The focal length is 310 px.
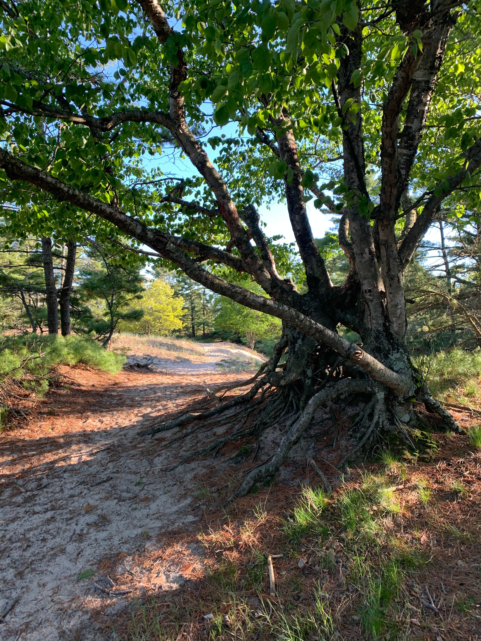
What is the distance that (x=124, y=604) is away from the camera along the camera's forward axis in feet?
7.11

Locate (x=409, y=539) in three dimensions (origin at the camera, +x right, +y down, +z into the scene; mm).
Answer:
(1242, 1613, 2311)

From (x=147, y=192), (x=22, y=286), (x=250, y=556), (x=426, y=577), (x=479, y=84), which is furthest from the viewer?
(x=22, y=286)

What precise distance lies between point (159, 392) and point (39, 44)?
7.42 meters

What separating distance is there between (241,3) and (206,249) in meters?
1.95

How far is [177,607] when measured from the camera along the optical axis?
206 centimetres

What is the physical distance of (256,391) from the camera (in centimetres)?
550

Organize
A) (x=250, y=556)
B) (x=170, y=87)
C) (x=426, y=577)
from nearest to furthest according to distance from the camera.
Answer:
(x=426, y=577), (x=250, y=556), (x=170, y=87)

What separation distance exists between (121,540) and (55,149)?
508 centimetres

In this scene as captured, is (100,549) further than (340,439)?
No

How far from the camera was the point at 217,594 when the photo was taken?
210 cm

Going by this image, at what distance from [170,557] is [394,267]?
11.9ft

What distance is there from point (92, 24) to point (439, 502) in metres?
6.68

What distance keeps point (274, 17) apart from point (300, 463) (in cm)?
387

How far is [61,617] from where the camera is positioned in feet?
6.93

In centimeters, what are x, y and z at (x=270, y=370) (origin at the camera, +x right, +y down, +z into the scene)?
(54, 89, 552)

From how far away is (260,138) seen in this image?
5.13 m

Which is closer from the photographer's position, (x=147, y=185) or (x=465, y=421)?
(x=465, y=421)

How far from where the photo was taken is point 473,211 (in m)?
9.17

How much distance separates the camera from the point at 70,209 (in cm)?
550

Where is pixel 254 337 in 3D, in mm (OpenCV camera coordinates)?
(1342, 1615, 29875)

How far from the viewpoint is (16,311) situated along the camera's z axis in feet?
74.8
